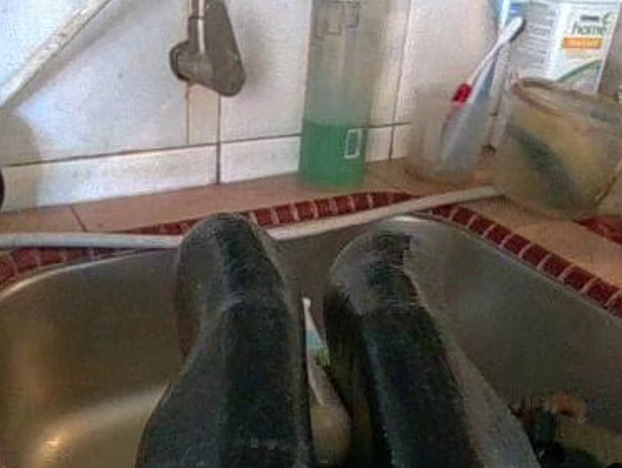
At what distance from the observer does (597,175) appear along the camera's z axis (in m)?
0.587

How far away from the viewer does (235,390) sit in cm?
6.1

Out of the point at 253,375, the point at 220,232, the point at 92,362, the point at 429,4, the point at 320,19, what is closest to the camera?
the point at 253,375

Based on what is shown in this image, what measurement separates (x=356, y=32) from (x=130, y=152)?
210 millimetres

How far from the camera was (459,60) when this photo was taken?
701mm

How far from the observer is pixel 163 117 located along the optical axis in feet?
1.801

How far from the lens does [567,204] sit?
593mm

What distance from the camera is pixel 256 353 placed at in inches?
2.57

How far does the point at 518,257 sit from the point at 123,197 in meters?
0.322

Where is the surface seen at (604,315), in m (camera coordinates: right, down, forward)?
(0.205, 0.058, 0.483)

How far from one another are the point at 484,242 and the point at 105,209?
1.018 ft

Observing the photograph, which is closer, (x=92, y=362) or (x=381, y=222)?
(x=92, y=362)

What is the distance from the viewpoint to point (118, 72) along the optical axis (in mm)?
514

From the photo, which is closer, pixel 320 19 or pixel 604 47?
pixel 320 19

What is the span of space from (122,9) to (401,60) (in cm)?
28.4

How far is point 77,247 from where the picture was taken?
46.5 centimetres

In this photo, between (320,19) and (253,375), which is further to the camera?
(320,19)

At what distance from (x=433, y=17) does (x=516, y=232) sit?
238 millimetres

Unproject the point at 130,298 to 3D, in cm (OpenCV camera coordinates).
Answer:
(-13.3, 4.8, 48.2)

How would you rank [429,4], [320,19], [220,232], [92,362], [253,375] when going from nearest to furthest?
[253,375], [220,232], [92,362], [320,19], [429,4]

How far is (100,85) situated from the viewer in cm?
51.0

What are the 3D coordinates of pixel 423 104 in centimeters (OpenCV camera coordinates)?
(10.4, -12.1, 63.7)

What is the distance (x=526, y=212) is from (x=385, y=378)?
0.562m
